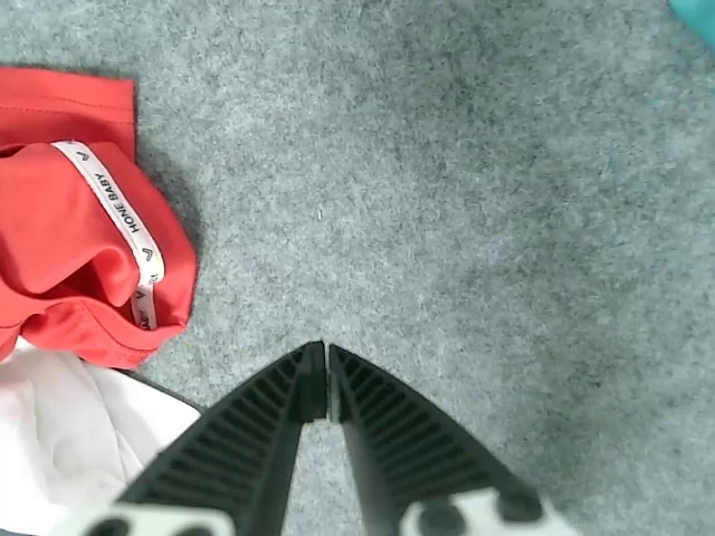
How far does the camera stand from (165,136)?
221 mm

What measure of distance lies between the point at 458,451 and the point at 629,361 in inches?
7.28

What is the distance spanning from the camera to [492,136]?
0.710ft

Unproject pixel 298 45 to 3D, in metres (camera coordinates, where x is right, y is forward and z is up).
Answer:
(-0.024, 0.212, 0.094)

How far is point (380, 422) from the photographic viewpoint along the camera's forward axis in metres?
0.099

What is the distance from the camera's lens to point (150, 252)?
19.4cm

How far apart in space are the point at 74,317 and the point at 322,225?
0.110m

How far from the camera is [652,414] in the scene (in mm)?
243

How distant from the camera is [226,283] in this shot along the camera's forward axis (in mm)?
235

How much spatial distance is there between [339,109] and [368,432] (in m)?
0.156

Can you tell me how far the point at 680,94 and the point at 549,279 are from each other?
0.093m

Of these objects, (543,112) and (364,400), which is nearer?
(364,400)

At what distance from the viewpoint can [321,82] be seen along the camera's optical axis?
0.215 metres

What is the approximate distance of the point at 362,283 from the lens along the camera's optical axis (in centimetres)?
23.3

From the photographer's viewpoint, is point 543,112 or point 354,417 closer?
point 354,417

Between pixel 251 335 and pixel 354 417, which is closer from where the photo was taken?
pixel 354 417

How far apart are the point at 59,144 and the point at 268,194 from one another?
82mm

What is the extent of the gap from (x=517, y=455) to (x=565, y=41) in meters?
0.190

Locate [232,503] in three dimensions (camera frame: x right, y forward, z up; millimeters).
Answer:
(-19, 79, -36)

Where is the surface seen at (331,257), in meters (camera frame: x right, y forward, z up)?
(-0.011, 0.231, 0.006)

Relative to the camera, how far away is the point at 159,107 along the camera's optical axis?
219 millimetres
